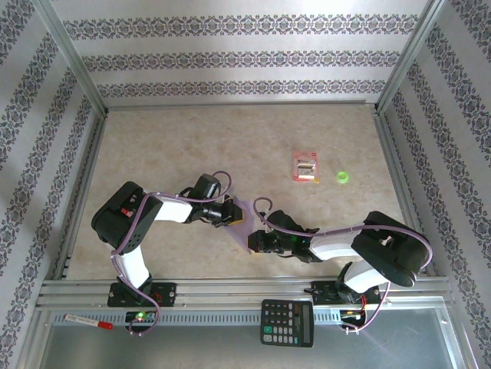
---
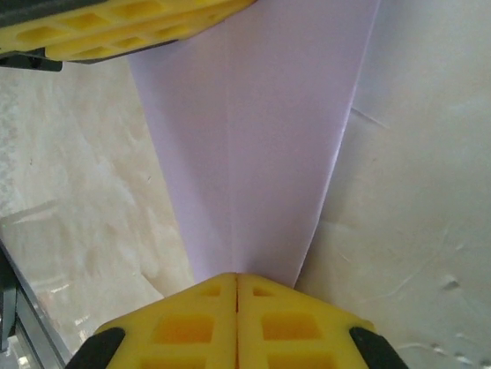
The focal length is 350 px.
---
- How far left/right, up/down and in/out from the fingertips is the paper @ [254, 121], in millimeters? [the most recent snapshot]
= right by 4, then up by 41, then forward by 21
